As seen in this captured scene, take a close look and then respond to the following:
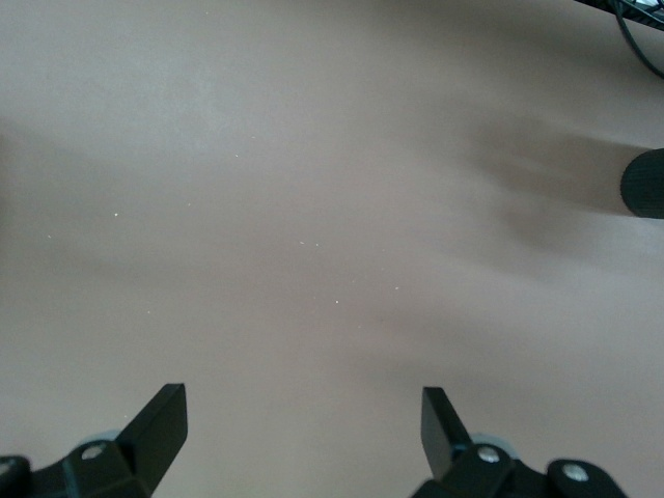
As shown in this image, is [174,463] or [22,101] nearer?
[22,101]

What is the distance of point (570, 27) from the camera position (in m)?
0.531

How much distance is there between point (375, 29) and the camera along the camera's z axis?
1.742ft

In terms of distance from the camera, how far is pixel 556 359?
600 mm

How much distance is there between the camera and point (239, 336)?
0.594 metres

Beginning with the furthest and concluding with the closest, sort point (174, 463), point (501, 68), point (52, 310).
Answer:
1. point (174, 463)
2. point (52, 310)
3. point (501, 68)

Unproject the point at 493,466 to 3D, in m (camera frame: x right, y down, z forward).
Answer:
(0.040, 0.054, 0.099)

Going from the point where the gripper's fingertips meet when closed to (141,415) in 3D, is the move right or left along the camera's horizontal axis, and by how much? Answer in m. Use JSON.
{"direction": "left", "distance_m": 0.049}

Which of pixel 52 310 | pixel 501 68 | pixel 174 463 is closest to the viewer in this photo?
pixel 501 68

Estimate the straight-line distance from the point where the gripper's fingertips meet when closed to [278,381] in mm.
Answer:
467

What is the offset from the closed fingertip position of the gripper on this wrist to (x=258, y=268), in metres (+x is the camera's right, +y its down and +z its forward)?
(-0.098, -0.034, 0.414)

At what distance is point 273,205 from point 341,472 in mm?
428

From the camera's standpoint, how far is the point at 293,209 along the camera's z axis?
566 mm

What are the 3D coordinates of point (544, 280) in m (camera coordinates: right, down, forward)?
(0.306, 0.044, 0.582)

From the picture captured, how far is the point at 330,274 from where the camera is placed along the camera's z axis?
1.903 ft

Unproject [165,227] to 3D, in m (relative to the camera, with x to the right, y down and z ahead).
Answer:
(-0.240, -0.033, 0.569)

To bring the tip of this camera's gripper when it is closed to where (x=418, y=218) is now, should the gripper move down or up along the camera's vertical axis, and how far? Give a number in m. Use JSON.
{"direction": "up", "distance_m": 0.105}

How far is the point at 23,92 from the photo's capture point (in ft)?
1.777

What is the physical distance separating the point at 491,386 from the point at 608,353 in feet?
0.598

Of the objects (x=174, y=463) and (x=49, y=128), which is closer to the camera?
(x=49, y=128)

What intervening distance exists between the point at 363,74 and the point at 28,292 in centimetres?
57.3

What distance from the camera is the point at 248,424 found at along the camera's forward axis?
615 millimetres

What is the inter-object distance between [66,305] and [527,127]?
0.707 meters

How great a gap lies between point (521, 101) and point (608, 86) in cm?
12.0

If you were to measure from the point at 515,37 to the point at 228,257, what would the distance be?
49.4 centimetres

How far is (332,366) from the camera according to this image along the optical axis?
1.972 feet
